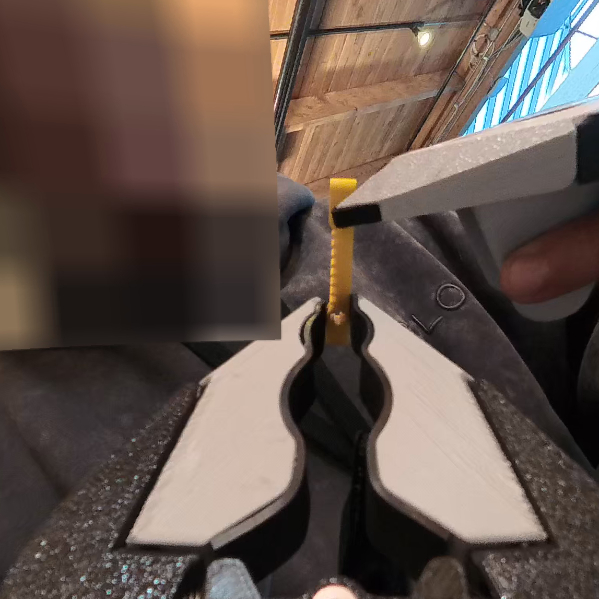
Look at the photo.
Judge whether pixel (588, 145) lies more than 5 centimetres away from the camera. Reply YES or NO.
YES.
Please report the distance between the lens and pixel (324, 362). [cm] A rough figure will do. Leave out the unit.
27
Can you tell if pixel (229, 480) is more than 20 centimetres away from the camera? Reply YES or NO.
NO.
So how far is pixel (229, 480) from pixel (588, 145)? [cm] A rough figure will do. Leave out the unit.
10
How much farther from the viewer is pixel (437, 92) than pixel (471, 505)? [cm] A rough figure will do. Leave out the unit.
492
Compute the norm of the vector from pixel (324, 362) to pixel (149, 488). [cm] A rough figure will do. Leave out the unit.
21
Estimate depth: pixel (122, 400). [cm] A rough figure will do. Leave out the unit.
26
